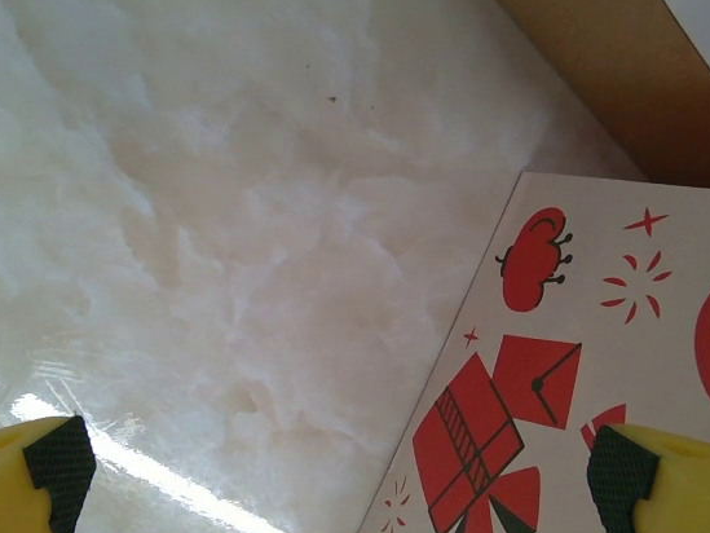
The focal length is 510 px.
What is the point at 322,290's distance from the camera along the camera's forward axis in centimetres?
18.7

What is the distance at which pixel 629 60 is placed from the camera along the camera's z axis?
0.163 m

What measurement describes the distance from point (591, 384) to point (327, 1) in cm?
14.2

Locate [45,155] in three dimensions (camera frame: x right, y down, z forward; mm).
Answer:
(-94, -34, 150)

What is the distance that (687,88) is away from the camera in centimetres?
15.7

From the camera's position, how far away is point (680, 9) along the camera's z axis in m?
0.196

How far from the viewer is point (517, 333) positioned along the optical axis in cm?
17.1

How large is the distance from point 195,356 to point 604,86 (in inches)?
6.88

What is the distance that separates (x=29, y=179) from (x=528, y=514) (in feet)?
0.577

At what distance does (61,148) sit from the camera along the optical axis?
151 millimetres

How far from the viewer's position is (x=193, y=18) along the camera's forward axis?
155 millimetres

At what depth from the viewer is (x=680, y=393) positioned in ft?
0.389

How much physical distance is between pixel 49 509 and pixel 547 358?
13.2 centimetres

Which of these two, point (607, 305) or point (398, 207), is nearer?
point (607, 305)

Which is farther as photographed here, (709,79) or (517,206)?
(517,206)

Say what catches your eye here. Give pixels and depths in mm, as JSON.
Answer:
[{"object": "bag", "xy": [578, 400], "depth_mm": 142}]

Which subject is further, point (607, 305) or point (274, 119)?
point (274, 119)

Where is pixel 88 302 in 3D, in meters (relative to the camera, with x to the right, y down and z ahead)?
(-0.087, 0.012, 0.163)
